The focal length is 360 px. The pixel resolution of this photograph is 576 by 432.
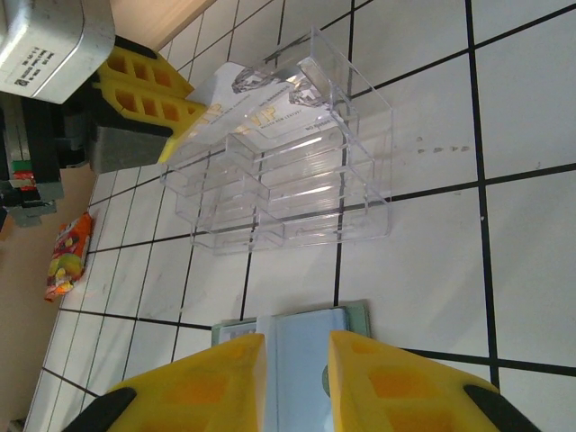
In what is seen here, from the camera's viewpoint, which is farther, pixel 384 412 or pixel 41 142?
pixel 41 142

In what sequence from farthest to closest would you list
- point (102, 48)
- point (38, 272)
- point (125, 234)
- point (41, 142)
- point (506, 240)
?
1. point (38, 272)
2. point (125, 234)
3. point (506, 240)
4. point (41, 142)
5. point (102, 48)

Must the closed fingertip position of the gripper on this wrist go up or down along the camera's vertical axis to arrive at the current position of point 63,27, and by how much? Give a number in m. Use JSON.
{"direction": "up", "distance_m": 0.086}

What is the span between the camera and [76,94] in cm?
14.8

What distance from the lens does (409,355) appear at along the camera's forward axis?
0.073 meters

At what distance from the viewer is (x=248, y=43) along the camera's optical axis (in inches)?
17.85

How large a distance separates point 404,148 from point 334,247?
88mm

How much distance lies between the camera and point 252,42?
449mm

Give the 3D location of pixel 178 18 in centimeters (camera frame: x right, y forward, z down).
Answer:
(-20.2, 65.1, -37.2)

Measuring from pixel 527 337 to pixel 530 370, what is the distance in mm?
15

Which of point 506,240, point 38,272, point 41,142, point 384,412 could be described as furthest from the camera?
point 38,272

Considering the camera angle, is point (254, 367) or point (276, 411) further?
point (276, 411)

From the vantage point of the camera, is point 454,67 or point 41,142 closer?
point 41,142

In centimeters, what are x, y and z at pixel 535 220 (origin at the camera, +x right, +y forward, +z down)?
(13.1, 18.6, 0.0)

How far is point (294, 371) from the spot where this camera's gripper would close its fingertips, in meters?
0.173

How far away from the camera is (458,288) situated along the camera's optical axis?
0.202m

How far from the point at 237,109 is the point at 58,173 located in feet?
0.361

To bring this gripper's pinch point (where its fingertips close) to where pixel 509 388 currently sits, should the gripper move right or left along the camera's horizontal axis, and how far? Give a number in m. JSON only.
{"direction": "right", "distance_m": 0.107}

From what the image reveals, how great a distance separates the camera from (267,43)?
423 mm

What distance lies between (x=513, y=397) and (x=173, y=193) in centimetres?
41.8

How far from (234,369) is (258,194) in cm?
28.4

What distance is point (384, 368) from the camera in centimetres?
7.0

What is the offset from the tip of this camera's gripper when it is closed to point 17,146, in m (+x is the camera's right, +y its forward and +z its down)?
(-0.105, 0.041, -0.063)

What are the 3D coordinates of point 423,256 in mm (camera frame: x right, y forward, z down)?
(85, 222, 23)

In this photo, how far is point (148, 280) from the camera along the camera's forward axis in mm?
450

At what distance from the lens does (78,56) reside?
10.3 cm

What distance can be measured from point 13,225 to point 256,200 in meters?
0.588
